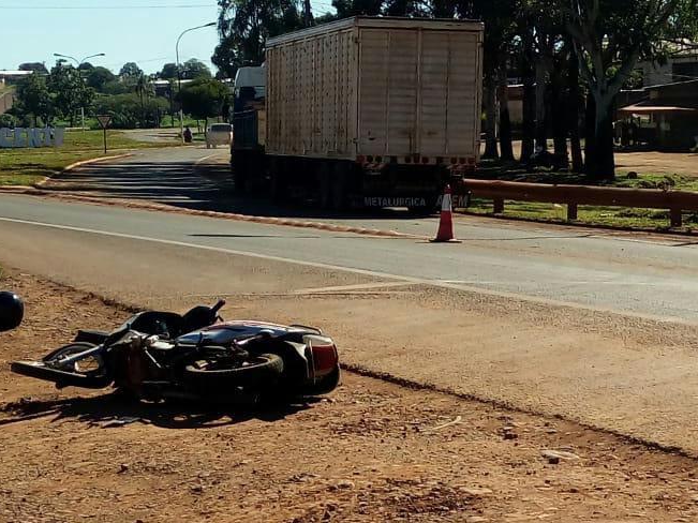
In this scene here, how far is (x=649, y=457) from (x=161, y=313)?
136 inches

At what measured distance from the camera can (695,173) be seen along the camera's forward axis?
46204 mm

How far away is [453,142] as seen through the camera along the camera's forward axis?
26.4 meters

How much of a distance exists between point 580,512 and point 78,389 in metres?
4.15

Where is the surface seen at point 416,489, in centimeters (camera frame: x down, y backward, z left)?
(98, -564, -29)

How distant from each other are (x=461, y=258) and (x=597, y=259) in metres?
1.59

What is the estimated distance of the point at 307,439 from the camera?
263 inches

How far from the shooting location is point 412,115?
26.2 m

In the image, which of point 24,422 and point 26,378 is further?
point 26,378

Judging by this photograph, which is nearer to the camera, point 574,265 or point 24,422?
point 24,422

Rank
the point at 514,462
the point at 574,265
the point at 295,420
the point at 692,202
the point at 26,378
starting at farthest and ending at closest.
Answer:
the point at 692,202 > the point at 574,265 > the point at 26,378 > the point at 295,420 > the point at 514,462

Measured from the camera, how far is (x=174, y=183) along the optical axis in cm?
4216

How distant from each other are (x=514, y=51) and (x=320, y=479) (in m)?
42.3

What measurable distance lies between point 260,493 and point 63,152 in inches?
2575

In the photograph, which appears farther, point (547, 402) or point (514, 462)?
point (547, 402)

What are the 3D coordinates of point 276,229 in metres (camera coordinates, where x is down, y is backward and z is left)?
(-0.50, -20.83, 1.16)

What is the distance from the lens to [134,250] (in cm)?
1664

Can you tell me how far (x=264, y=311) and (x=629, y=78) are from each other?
3406 cm

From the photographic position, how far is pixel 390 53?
25.9 m

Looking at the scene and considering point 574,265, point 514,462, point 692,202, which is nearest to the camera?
point 514,462

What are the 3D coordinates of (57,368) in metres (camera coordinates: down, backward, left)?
(0.65, -7.98, 1.76)

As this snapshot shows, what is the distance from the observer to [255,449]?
6513mm

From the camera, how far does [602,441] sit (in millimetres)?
6313
